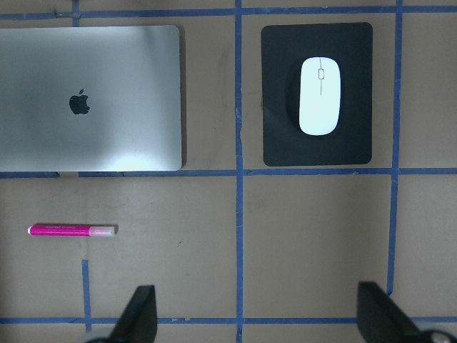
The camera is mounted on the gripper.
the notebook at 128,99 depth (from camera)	50.0 centimetres
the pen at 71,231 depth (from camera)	51.5 centimetres
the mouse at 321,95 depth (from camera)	48.0 centimetres
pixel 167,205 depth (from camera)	52.1 centimetres
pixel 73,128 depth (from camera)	50.4 centimetres
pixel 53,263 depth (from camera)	53.2 centimetres
